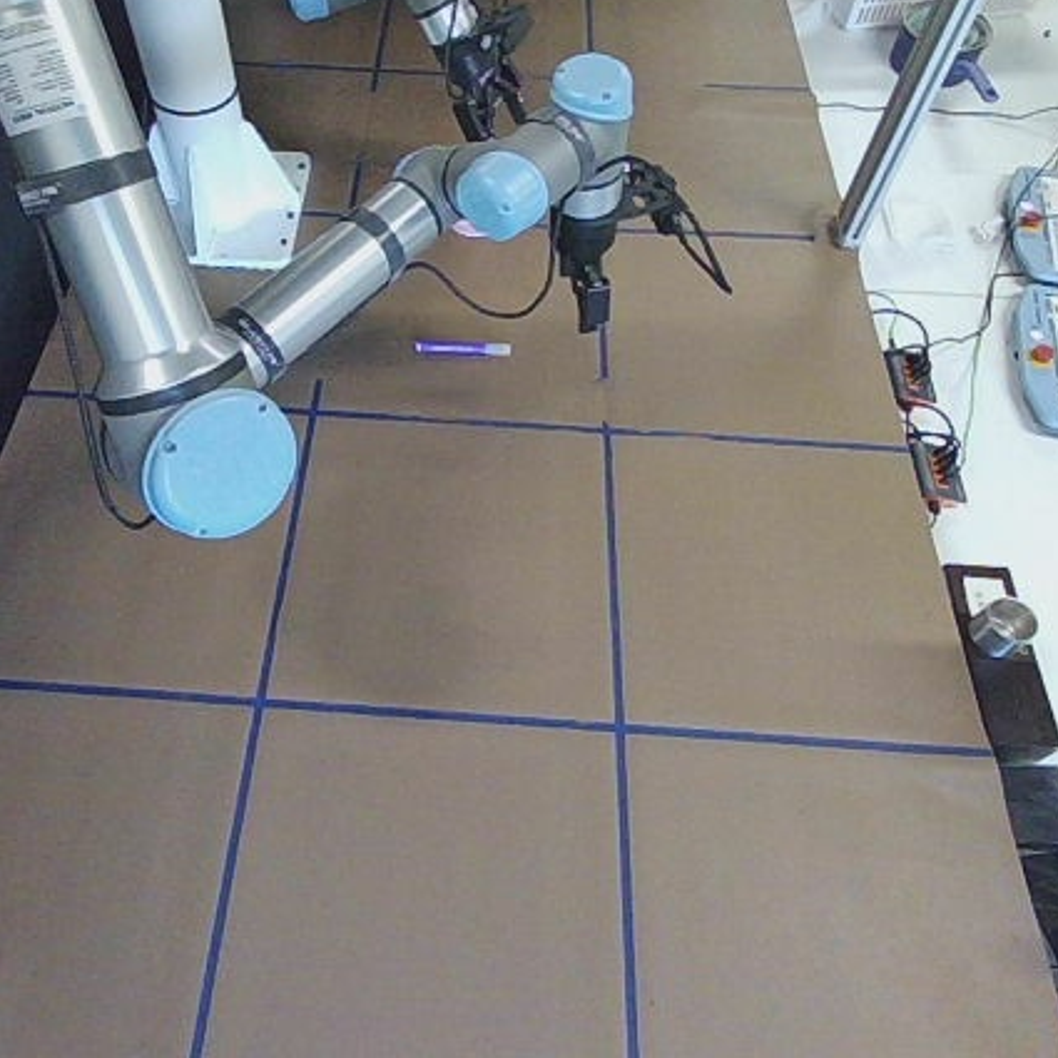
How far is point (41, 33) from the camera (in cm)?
57.7
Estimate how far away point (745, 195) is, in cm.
151.4
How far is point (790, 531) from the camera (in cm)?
115.3
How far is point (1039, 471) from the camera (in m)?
1.328
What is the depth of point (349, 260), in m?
0.880
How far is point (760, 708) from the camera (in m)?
1.019
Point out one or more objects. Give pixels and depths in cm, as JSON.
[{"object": "small steel cup", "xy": [1001, 626], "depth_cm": 108.4}, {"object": "black box under cup", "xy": [1014, 695], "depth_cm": 106.6}]
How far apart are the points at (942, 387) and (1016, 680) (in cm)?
50.3
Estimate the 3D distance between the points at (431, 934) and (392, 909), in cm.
4.5
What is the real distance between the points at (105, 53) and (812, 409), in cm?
100.7
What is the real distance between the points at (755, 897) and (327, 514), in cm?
63.2
